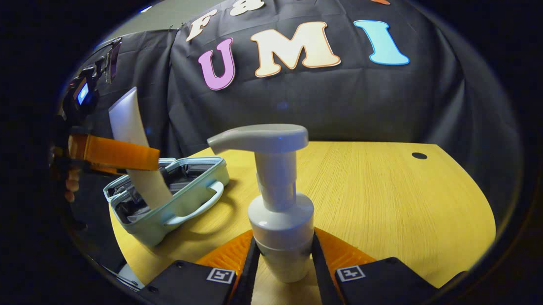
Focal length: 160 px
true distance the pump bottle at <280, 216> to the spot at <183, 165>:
50.1 centimetres
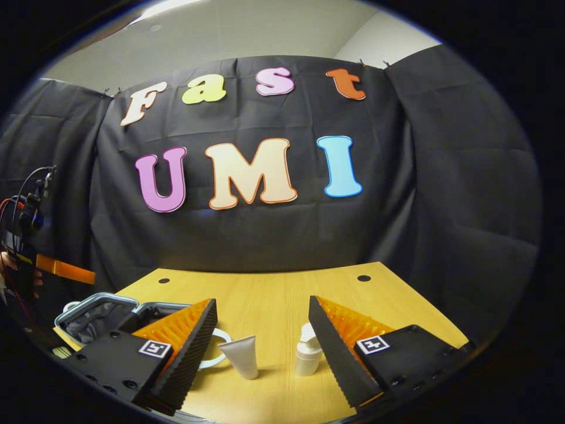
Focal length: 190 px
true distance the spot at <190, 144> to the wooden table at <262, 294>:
78.2 centimetres
